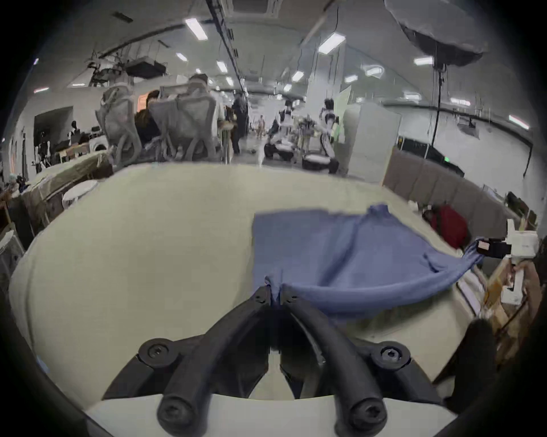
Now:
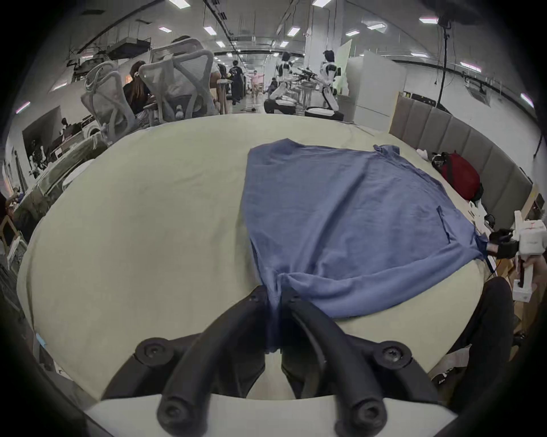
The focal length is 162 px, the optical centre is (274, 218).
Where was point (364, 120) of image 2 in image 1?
[358, 167]
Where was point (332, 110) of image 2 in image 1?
[329, 157]
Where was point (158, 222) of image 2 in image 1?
[172, 297]
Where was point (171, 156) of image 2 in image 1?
[177, 214]
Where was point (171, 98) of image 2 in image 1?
[174, 138]
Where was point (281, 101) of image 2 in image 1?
[281, 146]
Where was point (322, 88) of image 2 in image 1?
[320, 135]
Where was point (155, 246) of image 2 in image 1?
[173, 322]
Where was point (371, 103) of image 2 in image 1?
[365, 150]
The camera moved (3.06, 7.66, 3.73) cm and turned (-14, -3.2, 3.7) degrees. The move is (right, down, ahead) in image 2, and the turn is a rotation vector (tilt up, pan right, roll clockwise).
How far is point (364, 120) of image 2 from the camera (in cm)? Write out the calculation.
In image 1: (358, 167)
Lens distortion: too large to triangulate
Depth ~ 245.8 cm
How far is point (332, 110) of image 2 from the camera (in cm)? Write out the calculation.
In image 1: (329, 157)
Lens distortion: too large to triangulate
Depth ~ 240.6 cm
